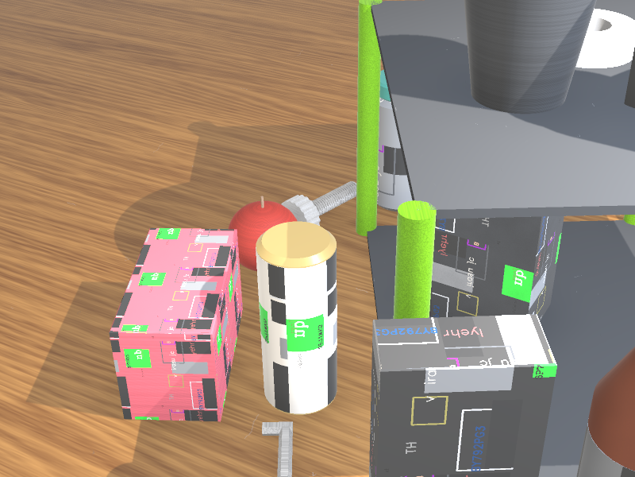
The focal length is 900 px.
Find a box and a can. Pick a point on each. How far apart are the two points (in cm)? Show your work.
Box: pixel (178, 325), depth: about 60.2 cm
Can: pixel (298, 316), depth: about 58.9 cm
Offset in the image plane: about 8.0 cm
Depth offset = 60.2 - 58.9 = 1.3 cm
Straight-line distance = sqrt(offset in the image plane^2 + depth offset^2) = sqrt(8.0^2 + 1.3^2) = 8.1 cm
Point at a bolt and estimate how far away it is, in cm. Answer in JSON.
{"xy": [321, 204], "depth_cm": 84.4}
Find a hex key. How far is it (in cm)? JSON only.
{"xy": [283, 444], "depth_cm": 60.6}
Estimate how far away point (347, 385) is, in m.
0.67
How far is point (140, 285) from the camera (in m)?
0.64
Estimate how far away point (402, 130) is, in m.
0.53
